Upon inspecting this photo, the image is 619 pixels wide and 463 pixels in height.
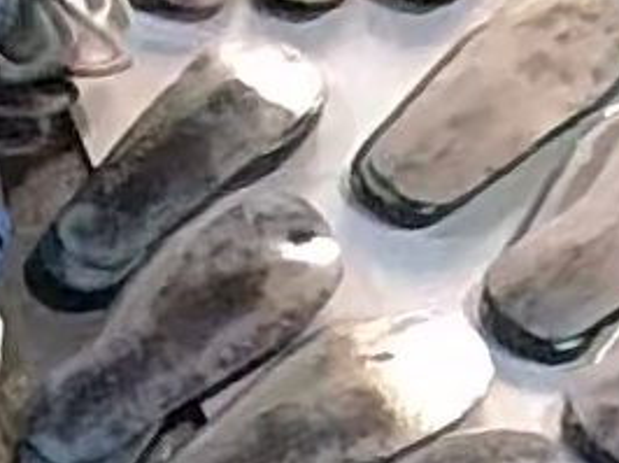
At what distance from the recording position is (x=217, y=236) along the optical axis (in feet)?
2.880

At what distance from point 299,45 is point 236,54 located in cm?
5.1

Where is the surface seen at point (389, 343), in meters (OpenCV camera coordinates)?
(0.046, 0.065, 0.823)

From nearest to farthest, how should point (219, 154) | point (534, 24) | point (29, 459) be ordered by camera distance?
point (29, 459)
point (219, 154)
point (534, 24)

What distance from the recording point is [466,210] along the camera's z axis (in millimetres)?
914

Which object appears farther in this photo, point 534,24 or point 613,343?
point 534,24

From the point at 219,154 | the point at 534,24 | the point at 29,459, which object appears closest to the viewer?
the point at 29,459

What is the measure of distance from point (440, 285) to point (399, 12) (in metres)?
0.260

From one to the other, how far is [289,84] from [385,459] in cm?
31.2

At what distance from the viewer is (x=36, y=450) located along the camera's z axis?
79.3cm

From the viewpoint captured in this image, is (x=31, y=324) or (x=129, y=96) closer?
(x=31, y=324)

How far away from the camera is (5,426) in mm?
810

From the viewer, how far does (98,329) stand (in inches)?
33.36

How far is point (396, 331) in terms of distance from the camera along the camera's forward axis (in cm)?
83.3

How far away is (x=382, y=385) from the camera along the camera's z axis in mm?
797

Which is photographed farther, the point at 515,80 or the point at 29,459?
the point at 515,80

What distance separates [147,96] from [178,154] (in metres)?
0.068

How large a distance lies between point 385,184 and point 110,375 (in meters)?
0.227

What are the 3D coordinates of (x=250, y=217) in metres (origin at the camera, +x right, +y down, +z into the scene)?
(-0.037, -0.009, 0.886)

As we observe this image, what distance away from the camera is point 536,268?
0.874 m

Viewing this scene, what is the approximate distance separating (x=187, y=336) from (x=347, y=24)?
313 mm

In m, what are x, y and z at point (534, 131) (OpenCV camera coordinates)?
(0.150, -0.067, 0.956)

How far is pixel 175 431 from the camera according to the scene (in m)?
0.797
